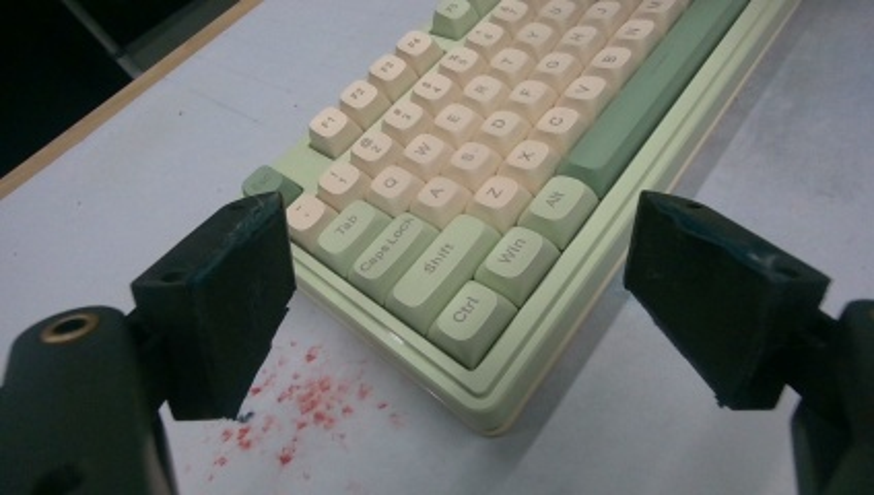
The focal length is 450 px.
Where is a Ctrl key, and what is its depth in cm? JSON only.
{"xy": [475, 318], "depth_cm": 12.8}
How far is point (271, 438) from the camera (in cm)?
15.6
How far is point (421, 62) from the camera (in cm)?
20.2
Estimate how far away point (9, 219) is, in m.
0.303
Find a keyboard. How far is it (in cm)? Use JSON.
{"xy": [534, 108], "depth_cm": 17.0}
